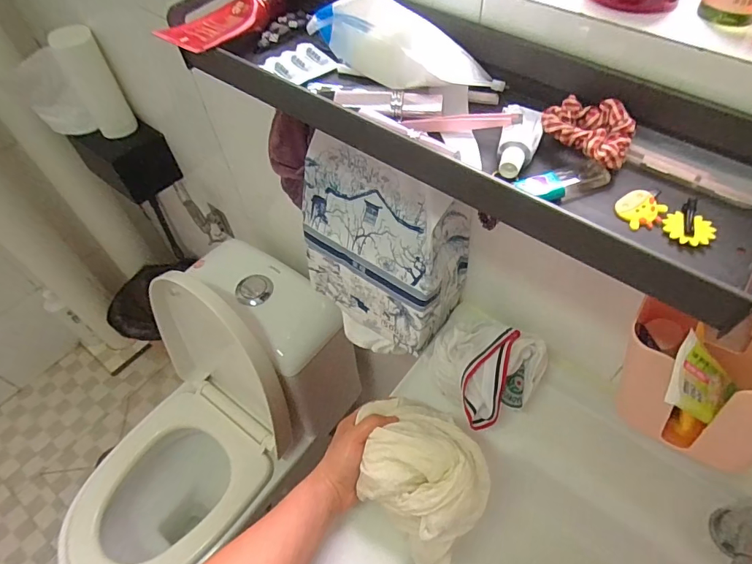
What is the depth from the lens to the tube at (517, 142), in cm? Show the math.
Edge pixels: (523, 106), (513, 180)
True span across the view ≈ 5.7 cm
Span in pixels = √((523 − 513)² + (180 − 106)²) = 75 px
Focal length ≈ 450 px
Depth = focal length × true span ÷ span in pixels = 450 × 5.7 ÷ 75 = 34.2 cm
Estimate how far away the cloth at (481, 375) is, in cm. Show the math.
Edge pixels: (428, 359), (547, 359)
True span across the view ≈ 14.8 cm
Span in pixels = 547 − 428 = 119 px
Depth = focal length × true span ÷ span in pixels = 450 × 14.8 ÷ 119 = 56.0 cm
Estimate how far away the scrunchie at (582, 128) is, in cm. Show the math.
Edge pixels: (542, 112), (625, 158)
True span across the view ≈ 6.9 cm
Span in pixels = √((625 − 542)² + (158 − 112)²) = 95 px
Depth = focal length × true span ÷ span in pixels = 450 × 6.9 ÷ 95 = 32.7 cm
